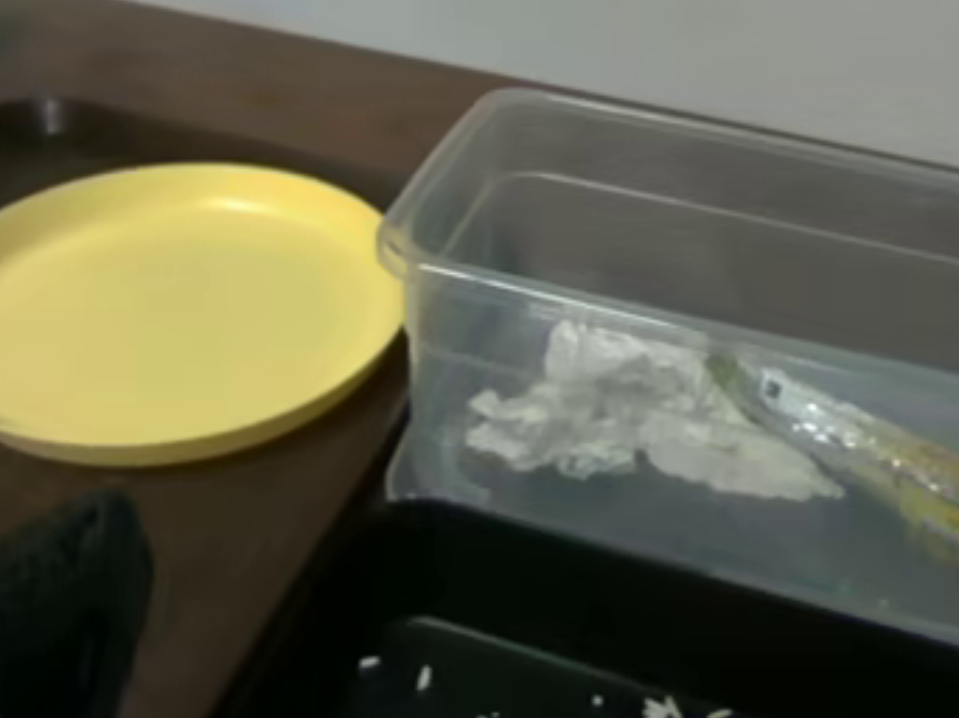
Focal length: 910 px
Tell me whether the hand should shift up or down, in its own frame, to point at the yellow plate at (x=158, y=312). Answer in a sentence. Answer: To aim directly at the yellow plate at (x=158, y=312), the end effector must shift, in its own frame, down.
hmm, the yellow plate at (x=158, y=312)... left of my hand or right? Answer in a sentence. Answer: The side of the gripper that the yellow plate at (x=158, y=312) is on is the left.
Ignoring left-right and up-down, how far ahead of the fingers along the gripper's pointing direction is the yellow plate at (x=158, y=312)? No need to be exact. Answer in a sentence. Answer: In the gripper's forward direction, the gap from the tips to the yellow plate at (x=158, y=312) measures 25 centimetres.
